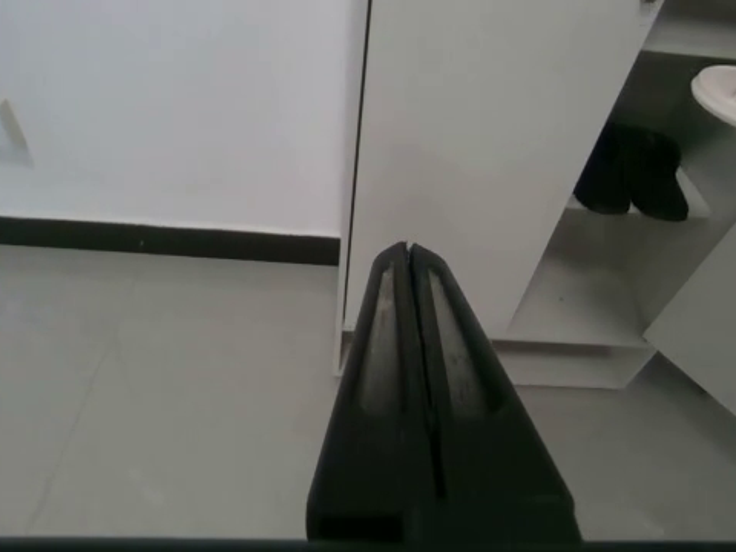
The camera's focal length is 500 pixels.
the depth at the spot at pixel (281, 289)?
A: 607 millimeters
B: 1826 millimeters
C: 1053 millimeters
C

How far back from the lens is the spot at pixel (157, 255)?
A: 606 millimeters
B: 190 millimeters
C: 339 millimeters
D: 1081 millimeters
D

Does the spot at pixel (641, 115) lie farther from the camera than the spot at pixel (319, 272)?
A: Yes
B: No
B

